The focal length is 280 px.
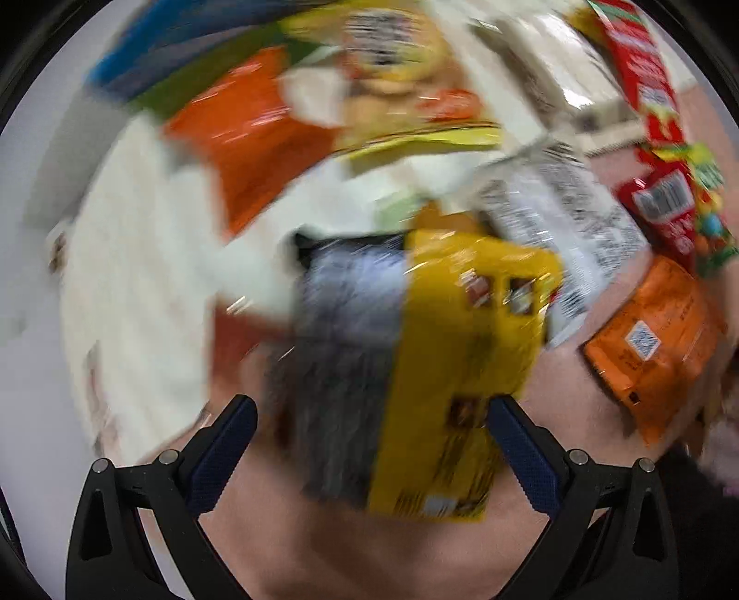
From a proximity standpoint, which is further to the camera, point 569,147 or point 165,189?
point 165,189

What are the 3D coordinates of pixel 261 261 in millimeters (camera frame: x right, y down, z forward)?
(-61, -28, 147)

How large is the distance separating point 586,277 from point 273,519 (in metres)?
0.23

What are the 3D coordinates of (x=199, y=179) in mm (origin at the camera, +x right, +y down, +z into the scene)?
(-121, -94, 158)

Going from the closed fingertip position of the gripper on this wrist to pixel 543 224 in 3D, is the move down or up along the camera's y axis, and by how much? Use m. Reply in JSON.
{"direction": "up", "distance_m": 0.076}

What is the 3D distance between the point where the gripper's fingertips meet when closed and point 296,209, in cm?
10.1

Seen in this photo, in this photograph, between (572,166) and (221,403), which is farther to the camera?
(221,403)

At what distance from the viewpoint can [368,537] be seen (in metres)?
0.14

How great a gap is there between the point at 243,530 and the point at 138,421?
0.437ft

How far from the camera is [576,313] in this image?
10.2cm

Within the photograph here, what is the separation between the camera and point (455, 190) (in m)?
0.13

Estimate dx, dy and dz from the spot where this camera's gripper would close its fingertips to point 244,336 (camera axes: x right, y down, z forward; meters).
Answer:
(-0.072, -0.021, 0.019)

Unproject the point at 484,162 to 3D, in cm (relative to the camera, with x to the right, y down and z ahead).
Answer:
(5.9, -7.8, 12.5)

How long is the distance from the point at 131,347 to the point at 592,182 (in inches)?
13.57

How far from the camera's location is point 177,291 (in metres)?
0.16

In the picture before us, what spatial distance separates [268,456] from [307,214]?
5.56 inches

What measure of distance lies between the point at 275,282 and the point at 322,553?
0.18 meters

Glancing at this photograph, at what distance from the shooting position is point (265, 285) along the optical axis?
14.7 centimetres

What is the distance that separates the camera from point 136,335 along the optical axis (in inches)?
7.04

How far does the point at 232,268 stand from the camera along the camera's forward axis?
0.487ft

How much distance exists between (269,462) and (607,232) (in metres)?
0.22

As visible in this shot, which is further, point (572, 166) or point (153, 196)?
point (153, 196)

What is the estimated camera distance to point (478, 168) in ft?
0.42

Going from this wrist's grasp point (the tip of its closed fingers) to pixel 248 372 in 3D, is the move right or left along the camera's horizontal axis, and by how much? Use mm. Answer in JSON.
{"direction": "left", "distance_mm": 70}

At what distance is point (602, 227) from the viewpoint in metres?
0.10
